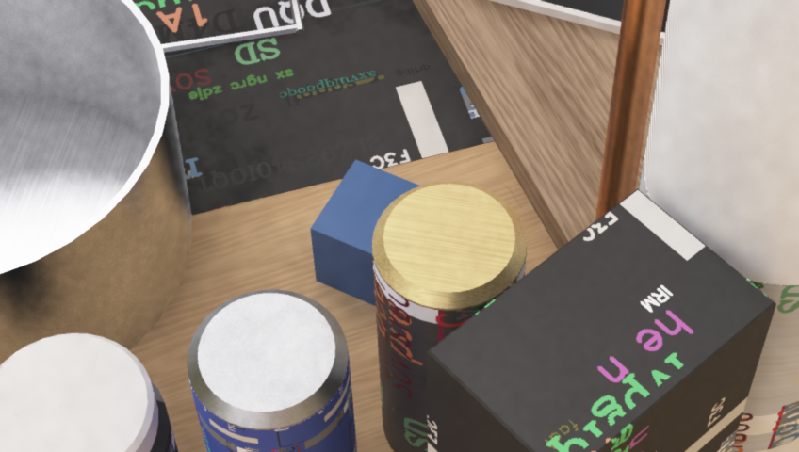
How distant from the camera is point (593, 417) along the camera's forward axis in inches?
19.12

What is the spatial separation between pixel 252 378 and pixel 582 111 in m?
0.265

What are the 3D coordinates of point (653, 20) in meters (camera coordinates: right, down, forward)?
(0.083, -0.067, 0.543)

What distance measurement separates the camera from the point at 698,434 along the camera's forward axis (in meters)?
0.542

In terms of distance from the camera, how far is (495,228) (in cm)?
57.1

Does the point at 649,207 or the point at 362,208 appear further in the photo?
the point at 362,208

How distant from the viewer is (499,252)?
1.855 ft

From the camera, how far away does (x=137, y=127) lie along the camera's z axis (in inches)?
30.01

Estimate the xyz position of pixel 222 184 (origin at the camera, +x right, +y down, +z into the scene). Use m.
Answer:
(-0.079, -0.019, 0.751)

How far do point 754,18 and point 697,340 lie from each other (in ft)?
0.326

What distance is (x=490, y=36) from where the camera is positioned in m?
0.775

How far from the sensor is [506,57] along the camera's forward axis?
2.517 feet

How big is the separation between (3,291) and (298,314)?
132mm

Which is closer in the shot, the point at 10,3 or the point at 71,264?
the point at 71,264

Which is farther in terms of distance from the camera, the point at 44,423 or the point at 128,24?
the point at 128,24

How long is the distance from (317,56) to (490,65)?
0.280 ft

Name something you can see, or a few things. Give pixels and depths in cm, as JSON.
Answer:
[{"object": "hex key", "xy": [242, 36], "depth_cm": 79.6}]

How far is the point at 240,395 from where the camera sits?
53.6 centimetres
